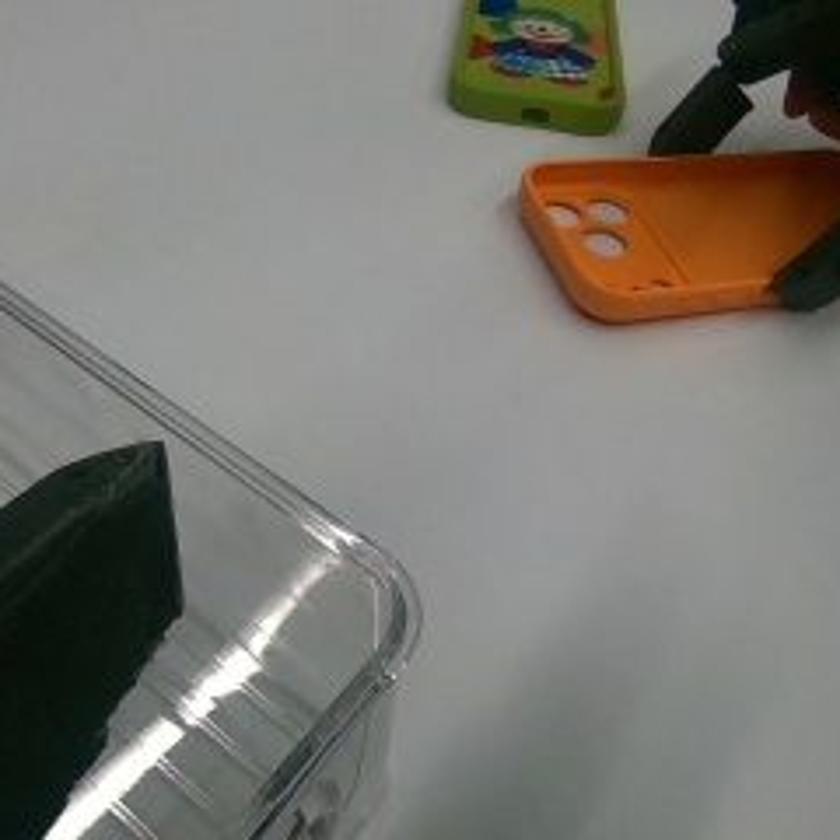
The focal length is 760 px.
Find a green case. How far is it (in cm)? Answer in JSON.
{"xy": [537, 61], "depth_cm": 33.5}
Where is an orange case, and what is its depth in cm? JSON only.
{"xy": [673, 236], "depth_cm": 27.6}
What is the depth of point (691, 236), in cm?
27.8
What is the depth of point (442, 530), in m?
0.189
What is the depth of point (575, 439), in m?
0.213
